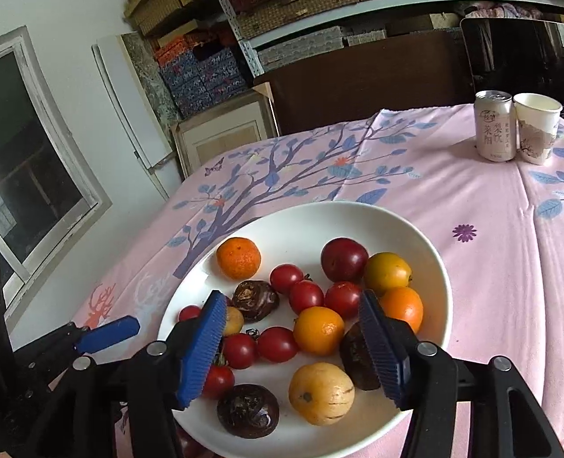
pixel (x=257, y=253)-pixel (x=386, y=108) closer to camera ... Pixel (x=257, y=253).
pixel (x=210, y=416)-pixel (x=523, y=189) closer to camera ... Pixel (x=210, y=416).
pixel (x=166, y=369)-pixel (x=141, y=321) closer to camera ... Pixel (x=166, y=369).
